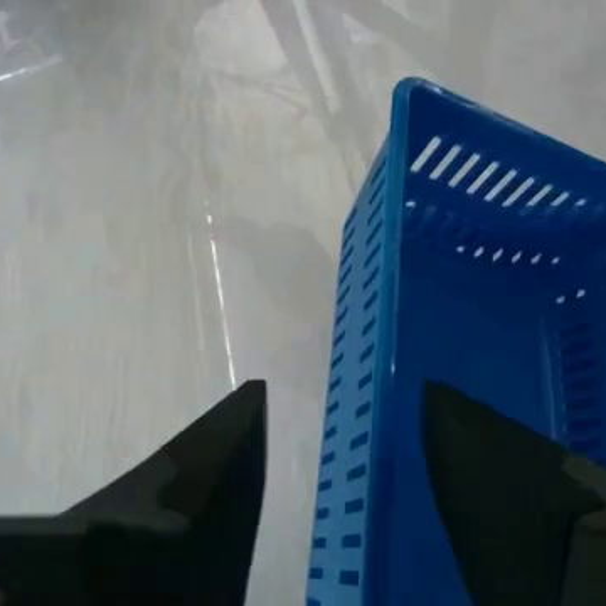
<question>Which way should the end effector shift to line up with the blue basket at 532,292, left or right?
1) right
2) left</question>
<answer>1</answer>
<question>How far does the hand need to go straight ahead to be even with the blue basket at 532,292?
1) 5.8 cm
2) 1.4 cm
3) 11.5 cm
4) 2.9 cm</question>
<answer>3</answer>
